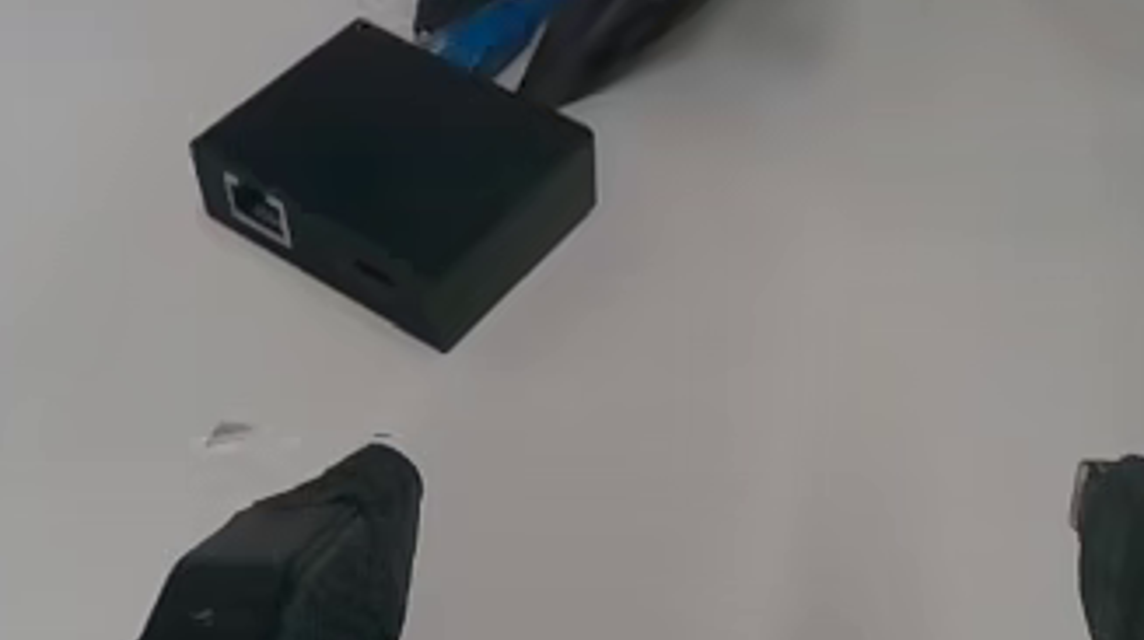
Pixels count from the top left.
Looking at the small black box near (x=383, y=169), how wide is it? It measures about 57 millimeters.
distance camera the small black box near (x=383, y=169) That's 228 millimeters.
